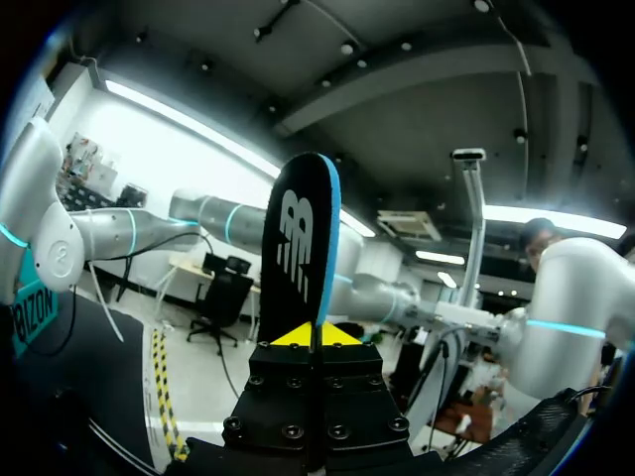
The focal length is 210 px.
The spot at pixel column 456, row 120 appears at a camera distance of 1.670 m.
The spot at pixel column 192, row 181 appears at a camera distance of 2.498 m.
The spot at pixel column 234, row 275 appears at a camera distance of 1.978 m.
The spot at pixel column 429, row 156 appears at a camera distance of 2.448 m.
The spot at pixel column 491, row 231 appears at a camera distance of 2.823 m.
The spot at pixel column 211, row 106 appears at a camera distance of 2.216 m.
